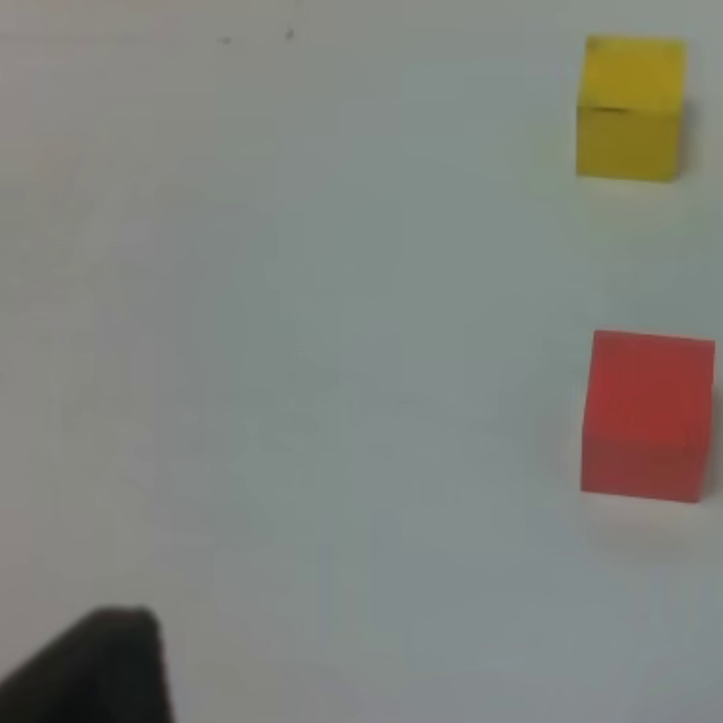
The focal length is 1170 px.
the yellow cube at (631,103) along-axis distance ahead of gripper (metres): 0.353
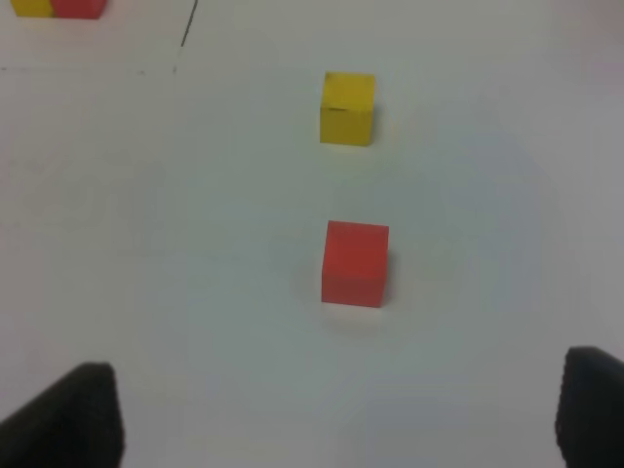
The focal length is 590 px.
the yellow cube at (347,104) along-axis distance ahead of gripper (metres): 0.355
